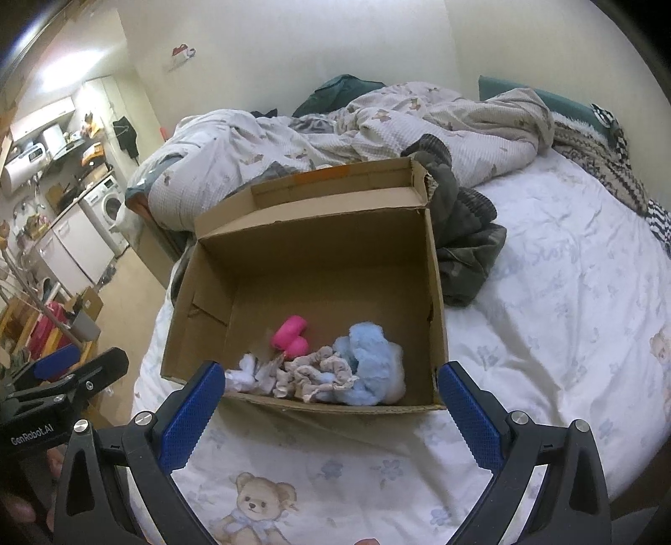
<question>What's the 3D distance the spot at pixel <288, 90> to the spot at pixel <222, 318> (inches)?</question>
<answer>61.1 inches</answer>
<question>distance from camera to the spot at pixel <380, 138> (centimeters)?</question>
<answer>43.9 centimeters</answer>
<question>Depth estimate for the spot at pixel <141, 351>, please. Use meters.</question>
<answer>1.089 meters</answer>
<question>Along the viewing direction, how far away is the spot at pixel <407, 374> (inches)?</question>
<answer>10.3 inches</answer>
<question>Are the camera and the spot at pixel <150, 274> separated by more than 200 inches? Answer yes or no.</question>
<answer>No</answer>
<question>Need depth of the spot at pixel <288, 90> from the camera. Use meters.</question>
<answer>1.224 meters</answer>
